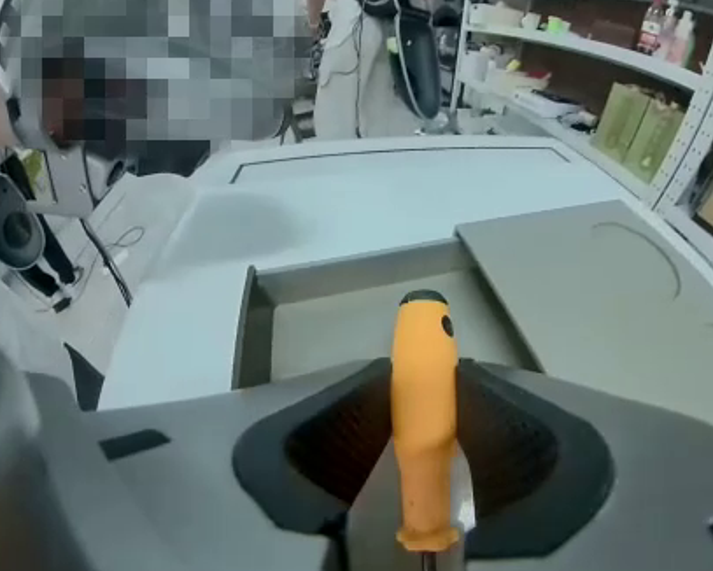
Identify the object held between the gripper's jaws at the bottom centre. A screwdriver
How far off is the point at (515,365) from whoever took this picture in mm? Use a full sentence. Seen from the camera, the point at (515,365) lies at a depth of 141 millimetres.
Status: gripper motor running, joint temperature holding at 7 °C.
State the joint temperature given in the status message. 7 °C
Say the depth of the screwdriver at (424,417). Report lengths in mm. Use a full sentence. Relative to the camera, the screwdriver at (424,417) sits at a depth of 102 millimetres.
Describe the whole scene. A gripper holds a screwdriver with an orange handle above a white table, where a shallow grey box sits partly covered by a flat grey panel. Shelves with bottles and green boxes stand at the upper right. People and other equipment are in the background, and part of the upper left is pixelated.
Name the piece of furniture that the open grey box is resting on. A white table
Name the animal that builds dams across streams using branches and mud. The beaver
